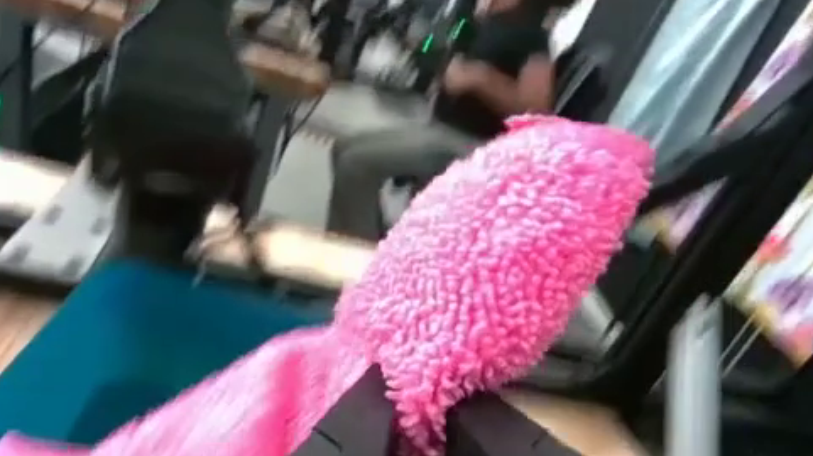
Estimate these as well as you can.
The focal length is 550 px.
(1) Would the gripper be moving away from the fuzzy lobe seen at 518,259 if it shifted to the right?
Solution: No
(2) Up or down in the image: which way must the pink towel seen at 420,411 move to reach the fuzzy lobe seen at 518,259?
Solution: up
